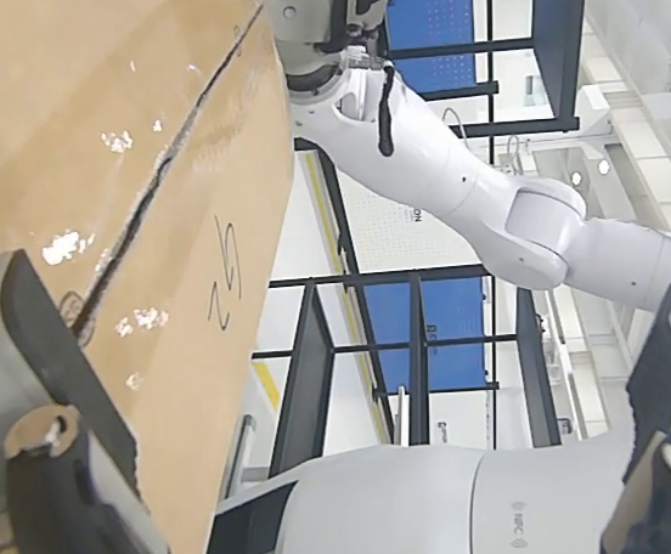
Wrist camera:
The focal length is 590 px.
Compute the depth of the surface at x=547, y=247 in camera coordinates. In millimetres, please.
I'd say 593 mm.
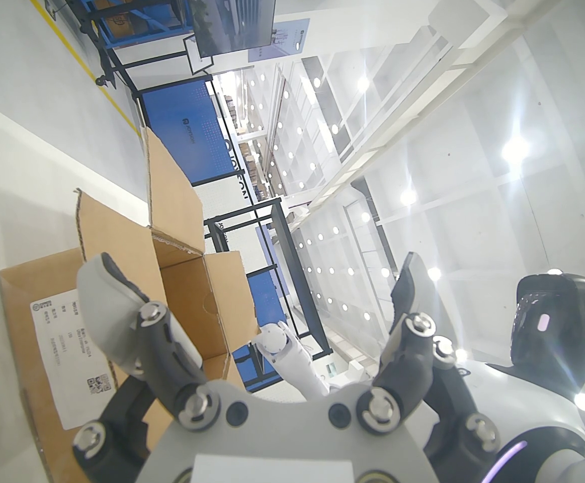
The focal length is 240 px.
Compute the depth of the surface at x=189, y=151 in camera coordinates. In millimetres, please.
I'd say 3184 mm.
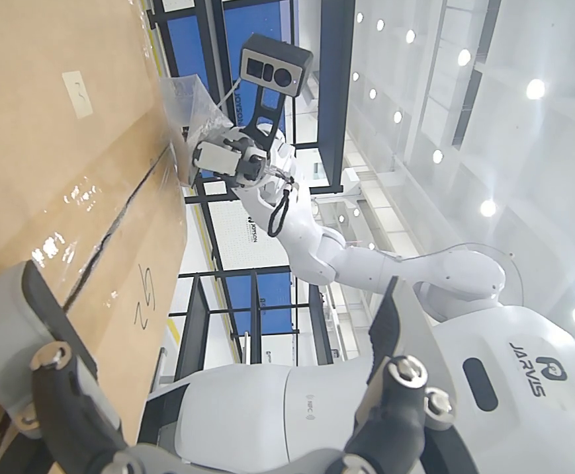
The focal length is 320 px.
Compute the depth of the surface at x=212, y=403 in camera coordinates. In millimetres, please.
I'd say 505 mm.
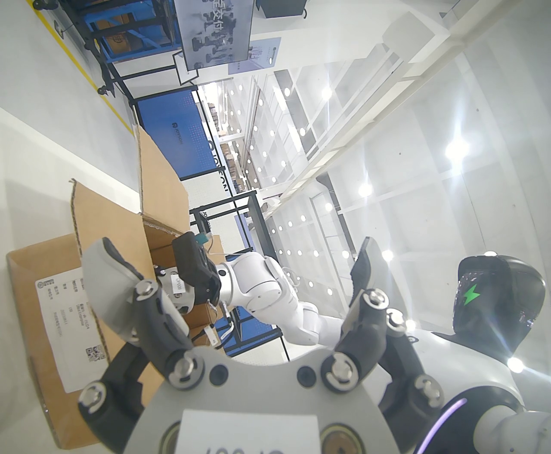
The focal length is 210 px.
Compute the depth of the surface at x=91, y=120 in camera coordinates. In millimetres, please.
I'd say 1803 mm.
